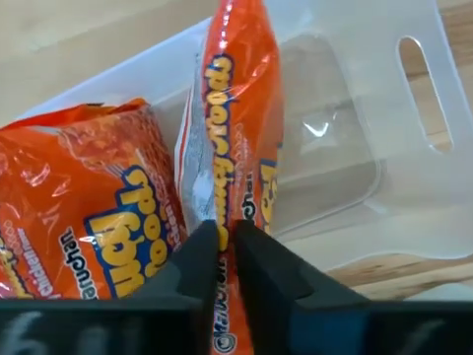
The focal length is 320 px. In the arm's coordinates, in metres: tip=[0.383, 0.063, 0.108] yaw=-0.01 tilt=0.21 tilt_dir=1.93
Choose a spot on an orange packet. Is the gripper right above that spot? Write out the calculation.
Orange packet: at (240, 148)
Where the gripper would land: (228, 182)
Error right in the image ≈ 0.003 m
Error up in the image ≈ 0.030 m
Image right, in the arm's axes = (cos(yaw), sin(yaw)) = (cos(-0.01), sin(-0.01)) = (1.000, -0.010)
Image up, in the arm's axes = (-sin(yaw), cos(yaw)) = (0.010, 1.000)
Move = error right × image right + error up × image up = 0.003 × (1.000, -0.010) + 0.030 × (0.010, 1.000) = (0.003, 0.030) m
New position = tip + move = (0.383, 0.063) + (0.003, 0.030) = (0.386, 0.093) m
Distance to move = √(0.003² + 0.030²) = 0.030 m
Lined up (within 0.02 m)? 0.030 ≥ 0.02, so no
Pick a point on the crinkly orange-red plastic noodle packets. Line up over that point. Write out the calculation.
Crinkly orange-red plastic noodle packets: at (70, 217)
Where the gripper would land: (228, 182)
Error right in the image ≈ -0.063 m
Error up in the image ≈ 0.001 m
Image right, in the arm's axes = (cos(yaw), sin(yaw)) = (cos(-0.01), sin(-0.01)) = (1.000, -0.010)
Image up, in the arm's axes = (-sin(yaw), cos(yaw)) = (0.010, 1.000)
Move = error right × image right + error up × image up = -0.063 × (1.000, -0.010) + 0.001 × (0.010, 1.000) = (-0.063, 0.002) m
New position = tip + move = (0.383, 0.063) + (-0.063, 0.002) = (0.320, 0.065) m
Distance to move = √((-0.063)² + 0.002²) = 0.063 m
Lined up to begin with (within 0.02 m)? 0.063 ≥ 0.02, so no
